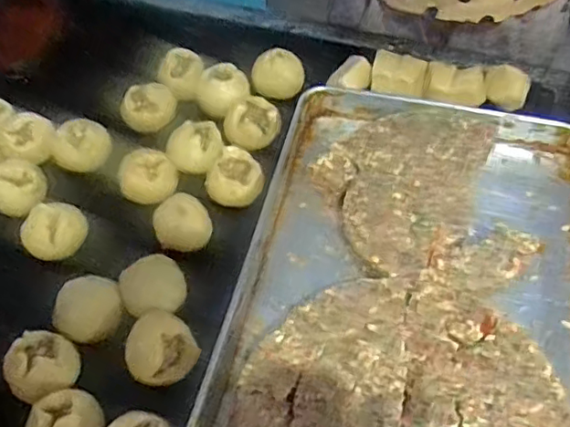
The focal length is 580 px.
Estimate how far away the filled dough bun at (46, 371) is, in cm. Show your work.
Opposite edges: (2, 366), (81, 366)
Physical size ≈ 8.7 cm
Size in pixels = 81 − 2 = 79 px
Distance = focal length × physical size ÷ size in pixels = 580 × 8.7 ÷ 79 = 63.9 cm
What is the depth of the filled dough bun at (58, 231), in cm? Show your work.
Opposite edges: (19, 230), (88, 230)
Physical size ≈ 8.7 cm
Size in pixels = 88 − 19 = 69 px
Distance = focal length × physical size ÷ size in pixels = 580 × 8.7 ÷ 69 = 73.1 cm
